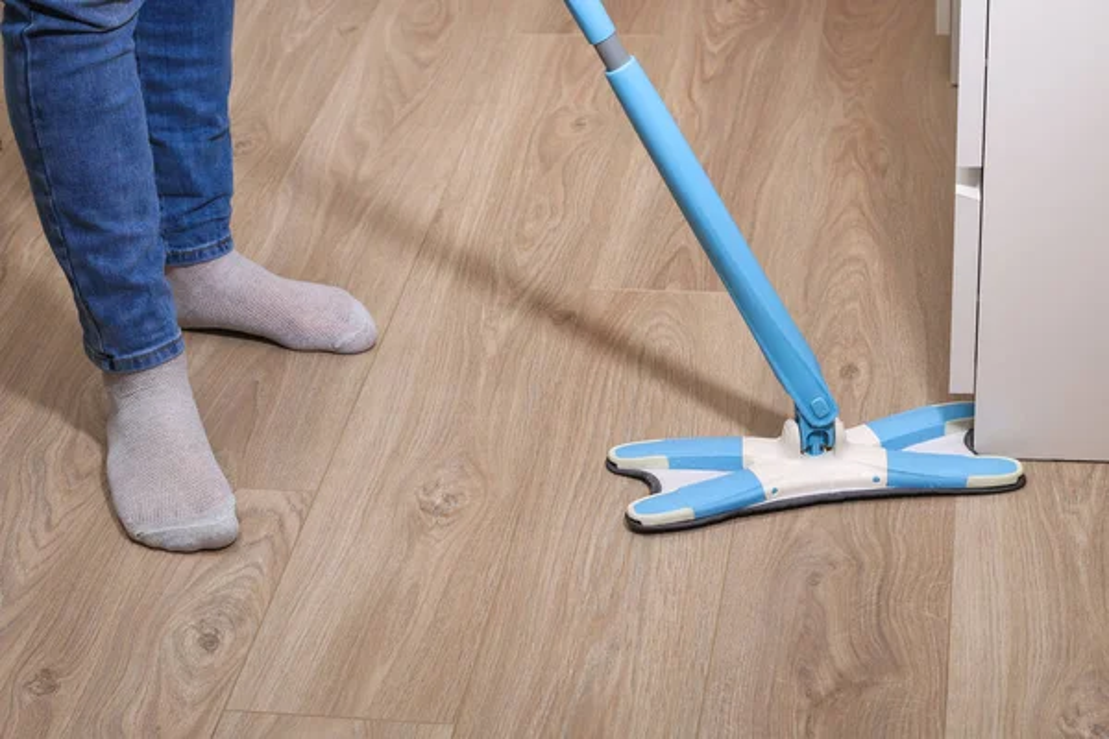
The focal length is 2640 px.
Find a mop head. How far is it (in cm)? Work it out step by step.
Position in the image: (808, 477)
Endpoints: (616, 473), (1019, 462)
Span in the image = sqrt((1019 - 616)**2 + (473 - 462)**2) = 403 px
Actual span ~ 36.0 cm
Distance from the camera = focal length * actual span / span in the image = 2640 * 36.0 / 403 = 235.8 cm
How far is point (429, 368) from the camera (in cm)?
258.3
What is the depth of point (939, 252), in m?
2.656
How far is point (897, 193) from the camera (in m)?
2.761
